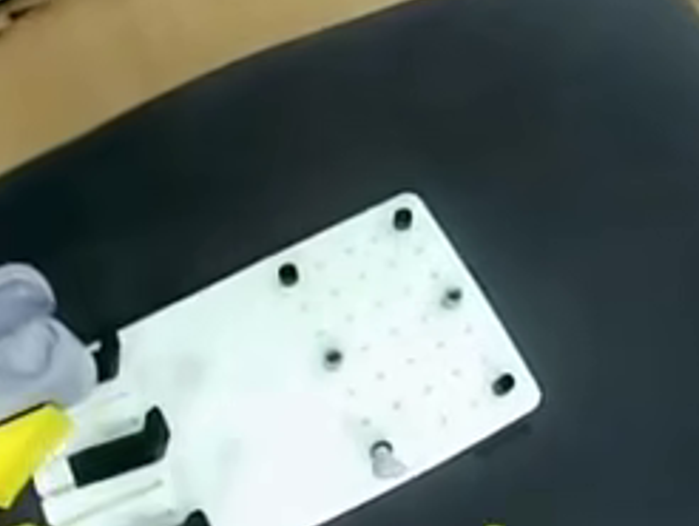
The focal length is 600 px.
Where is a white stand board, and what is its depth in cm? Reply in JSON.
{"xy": [410, 274], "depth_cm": 36.2}
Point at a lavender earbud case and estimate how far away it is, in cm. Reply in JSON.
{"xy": [4, 345], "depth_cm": 17.8}
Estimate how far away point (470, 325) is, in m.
0.346
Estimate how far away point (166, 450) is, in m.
0.344
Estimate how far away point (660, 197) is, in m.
0.364
